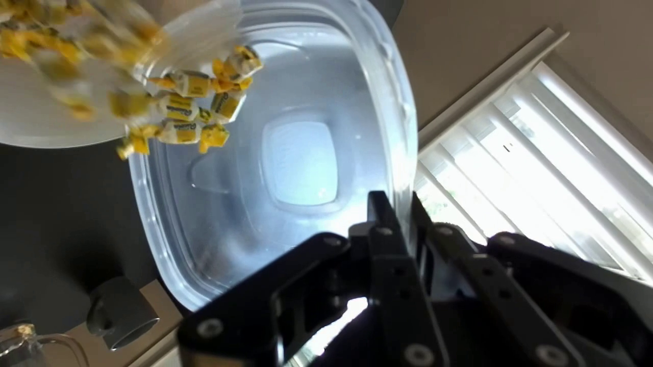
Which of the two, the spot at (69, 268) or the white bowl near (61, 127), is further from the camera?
the spot at (69, 268)
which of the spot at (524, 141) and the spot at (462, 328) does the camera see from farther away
the spot at (524, 141)
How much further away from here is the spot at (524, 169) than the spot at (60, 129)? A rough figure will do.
69 centimetres
